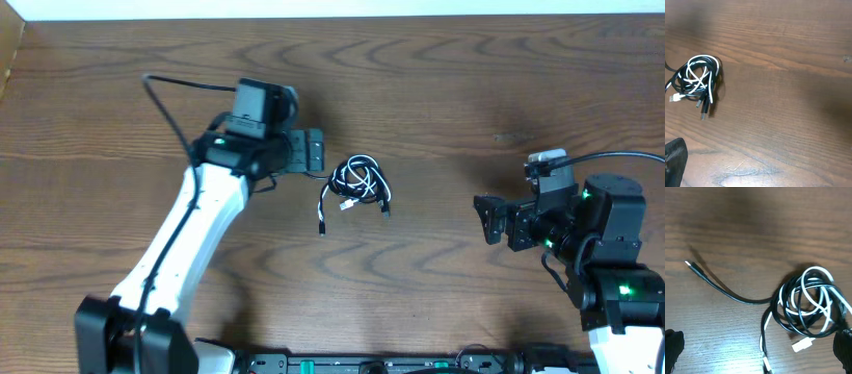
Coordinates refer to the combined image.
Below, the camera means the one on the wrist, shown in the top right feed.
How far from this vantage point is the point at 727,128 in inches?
12.45

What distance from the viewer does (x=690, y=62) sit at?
14.32 inches

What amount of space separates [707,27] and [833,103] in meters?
0.34

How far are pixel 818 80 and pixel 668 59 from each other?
34.6 cm

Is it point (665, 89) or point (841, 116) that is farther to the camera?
point (665, 89)

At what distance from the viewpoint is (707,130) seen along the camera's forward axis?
323 mm

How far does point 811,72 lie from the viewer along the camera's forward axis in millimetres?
318

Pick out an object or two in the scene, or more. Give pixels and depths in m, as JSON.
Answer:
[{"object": "knot", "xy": [695, 78], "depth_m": 0.343}]

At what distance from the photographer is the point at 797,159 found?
10.62 inches

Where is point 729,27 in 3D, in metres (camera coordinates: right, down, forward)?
(-0.068, -0.157, 0.403)

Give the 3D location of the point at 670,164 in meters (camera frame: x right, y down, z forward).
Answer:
(-0.042, 0.034, 0.082)

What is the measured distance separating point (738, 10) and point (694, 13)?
122 millimetres

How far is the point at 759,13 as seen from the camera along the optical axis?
0.40m

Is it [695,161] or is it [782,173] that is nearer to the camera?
[782,173]

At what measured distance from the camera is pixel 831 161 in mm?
258

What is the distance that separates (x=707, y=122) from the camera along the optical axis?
32.9cm

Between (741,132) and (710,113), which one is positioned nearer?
(741,132)

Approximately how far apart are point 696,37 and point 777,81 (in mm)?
238
